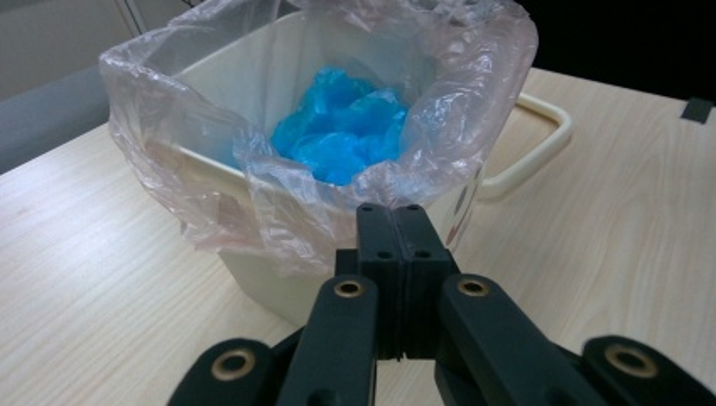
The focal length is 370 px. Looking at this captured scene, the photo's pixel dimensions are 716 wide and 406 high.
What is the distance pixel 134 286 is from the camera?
0.891 ft

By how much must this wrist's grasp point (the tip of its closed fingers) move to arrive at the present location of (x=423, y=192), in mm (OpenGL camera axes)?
(14, 11, -24)

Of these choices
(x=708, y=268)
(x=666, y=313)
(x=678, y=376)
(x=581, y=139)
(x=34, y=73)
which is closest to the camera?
(x=678, y=376)

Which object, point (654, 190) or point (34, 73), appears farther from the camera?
point (34, 73)

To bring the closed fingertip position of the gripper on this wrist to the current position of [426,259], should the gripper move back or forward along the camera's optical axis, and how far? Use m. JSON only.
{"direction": "back", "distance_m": 0.034}

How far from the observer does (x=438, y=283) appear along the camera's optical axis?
0.260 feet

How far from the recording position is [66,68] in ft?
4.098

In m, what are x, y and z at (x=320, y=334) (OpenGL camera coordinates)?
(-0.006, -0.021, -0.059)

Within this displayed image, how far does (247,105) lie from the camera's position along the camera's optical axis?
0.760ft

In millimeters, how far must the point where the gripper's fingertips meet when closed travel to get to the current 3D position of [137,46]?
146

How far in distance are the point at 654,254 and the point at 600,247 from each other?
3.6 centimetres

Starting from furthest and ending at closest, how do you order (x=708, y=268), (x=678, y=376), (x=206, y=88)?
(x=708, y=268)
(x=206, y=88)
(x=678, y=376)

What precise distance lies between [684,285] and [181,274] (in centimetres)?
35.6

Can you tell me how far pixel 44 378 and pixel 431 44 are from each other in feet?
1.024

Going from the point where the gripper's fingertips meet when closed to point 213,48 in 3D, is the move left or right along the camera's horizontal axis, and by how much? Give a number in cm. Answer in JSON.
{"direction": "left", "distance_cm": 9.0}

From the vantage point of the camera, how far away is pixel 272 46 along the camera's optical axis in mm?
233

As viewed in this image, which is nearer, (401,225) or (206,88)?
(401,225)

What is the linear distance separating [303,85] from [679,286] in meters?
0.292

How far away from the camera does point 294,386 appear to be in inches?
1.93

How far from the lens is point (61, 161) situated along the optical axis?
39.1 centimetres

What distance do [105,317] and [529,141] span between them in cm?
39.1

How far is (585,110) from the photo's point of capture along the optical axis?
392mm

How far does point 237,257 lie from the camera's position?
0.722 feet

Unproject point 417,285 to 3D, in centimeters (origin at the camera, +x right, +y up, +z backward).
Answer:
(1.3, -1.8, -7.9)

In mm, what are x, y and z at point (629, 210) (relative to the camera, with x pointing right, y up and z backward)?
(221, -7, -293)

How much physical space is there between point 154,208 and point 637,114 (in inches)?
19.33

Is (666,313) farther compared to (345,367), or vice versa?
(666,313)
